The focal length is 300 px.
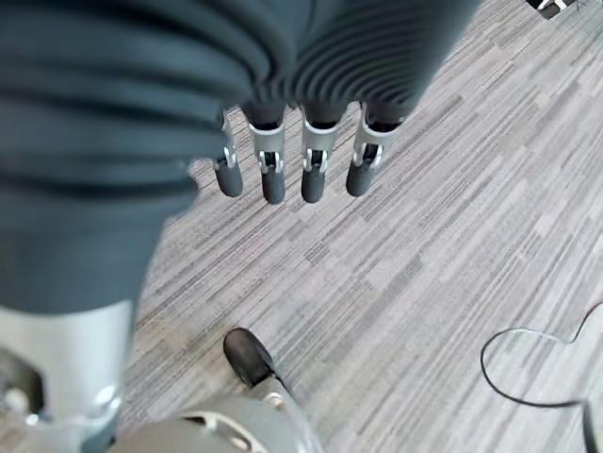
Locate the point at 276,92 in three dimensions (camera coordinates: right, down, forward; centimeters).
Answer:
(-0.3, -4.6, 9.3)

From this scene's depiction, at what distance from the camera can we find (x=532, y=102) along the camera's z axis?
0.966m

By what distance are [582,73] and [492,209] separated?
0.778m

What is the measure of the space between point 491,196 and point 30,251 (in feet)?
3.239

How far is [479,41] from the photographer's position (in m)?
1.006

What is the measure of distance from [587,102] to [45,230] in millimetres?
1529

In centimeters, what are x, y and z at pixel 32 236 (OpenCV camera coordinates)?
(-7.5, -0.1, 8.8)

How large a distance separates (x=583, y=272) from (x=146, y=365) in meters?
1.125

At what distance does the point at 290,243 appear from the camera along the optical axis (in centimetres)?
68.3

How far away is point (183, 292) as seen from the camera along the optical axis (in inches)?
24.02

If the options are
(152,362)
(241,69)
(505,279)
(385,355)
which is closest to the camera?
(241,69)

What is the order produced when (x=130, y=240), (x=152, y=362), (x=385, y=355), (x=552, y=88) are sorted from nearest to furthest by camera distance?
(x=130, y=240) < (x=152, y=362) < (x=385, y=355) < (x=552, y=88)

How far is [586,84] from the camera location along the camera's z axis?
3.436 feet

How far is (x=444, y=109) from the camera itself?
888 millimetres

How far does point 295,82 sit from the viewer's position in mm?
91

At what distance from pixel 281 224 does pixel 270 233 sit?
0.034 meters

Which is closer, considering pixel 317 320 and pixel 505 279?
pixel 317 320

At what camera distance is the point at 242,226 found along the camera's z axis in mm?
671

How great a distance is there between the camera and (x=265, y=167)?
19.2 centimetres

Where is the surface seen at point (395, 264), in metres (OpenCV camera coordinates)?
(0.261, 0.057, 0.719)

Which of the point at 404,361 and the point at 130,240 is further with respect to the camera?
the point at 404,361

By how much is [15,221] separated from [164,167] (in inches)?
1.98

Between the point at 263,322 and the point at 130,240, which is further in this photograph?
the point at 263,322
